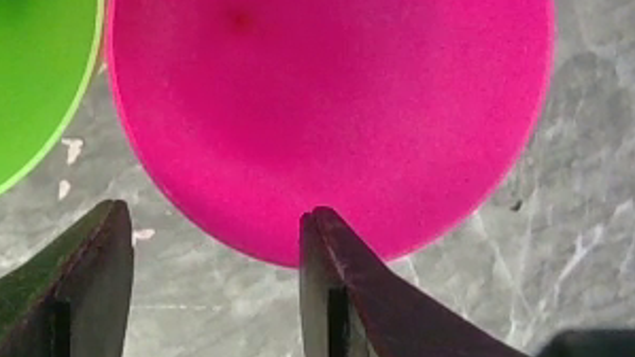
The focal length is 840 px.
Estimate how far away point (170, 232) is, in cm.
32.3
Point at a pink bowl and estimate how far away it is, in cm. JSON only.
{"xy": [332, 7], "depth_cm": 18.1}
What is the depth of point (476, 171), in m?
0.164
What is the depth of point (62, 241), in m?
0.125
